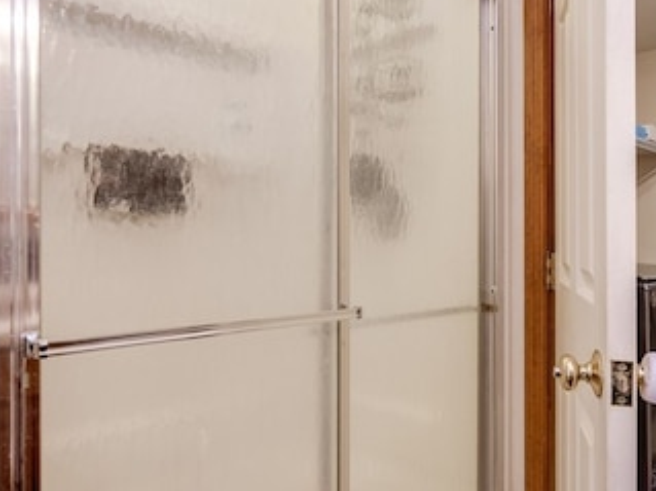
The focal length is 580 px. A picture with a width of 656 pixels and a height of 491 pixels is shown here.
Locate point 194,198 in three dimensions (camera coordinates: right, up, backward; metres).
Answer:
(-0.23, 0.08, -1.02)

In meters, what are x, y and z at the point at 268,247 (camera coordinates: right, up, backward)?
(-0.11, 0.00, -1.13)

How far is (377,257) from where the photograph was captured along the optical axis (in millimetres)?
1373

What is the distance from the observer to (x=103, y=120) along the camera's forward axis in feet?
2.94

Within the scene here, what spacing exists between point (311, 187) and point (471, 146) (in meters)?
0.61

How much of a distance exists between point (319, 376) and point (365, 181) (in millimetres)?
448

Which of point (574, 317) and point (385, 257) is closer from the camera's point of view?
point (574, 317)

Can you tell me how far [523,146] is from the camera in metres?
1.59

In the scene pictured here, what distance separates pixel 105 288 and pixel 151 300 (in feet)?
0.26

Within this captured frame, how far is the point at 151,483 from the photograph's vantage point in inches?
38.4

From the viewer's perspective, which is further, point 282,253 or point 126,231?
point 282,253

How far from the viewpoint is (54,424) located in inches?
33.8

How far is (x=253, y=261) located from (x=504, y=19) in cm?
105

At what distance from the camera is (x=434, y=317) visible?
151cm

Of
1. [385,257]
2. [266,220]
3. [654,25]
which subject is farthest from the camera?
[654,25]

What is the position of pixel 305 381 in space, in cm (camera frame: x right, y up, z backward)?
(-4, -28, -120)

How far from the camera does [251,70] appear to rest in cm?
109

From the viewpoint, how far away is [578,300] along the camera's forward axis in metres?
1.10

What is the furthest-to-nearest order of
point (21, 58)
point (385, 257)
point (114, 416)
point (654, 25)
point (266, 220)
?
point (654, 25)
point (385, 257)
point (266, 220)
point (114, 416)
point (21, 58)

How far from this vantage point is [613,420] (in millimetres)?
838

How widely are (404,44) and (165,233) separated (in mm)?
788

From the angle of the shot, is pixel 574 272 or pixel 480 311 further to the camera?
pixel 480 311

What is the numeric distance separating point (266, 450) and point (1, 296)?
0.57 metres
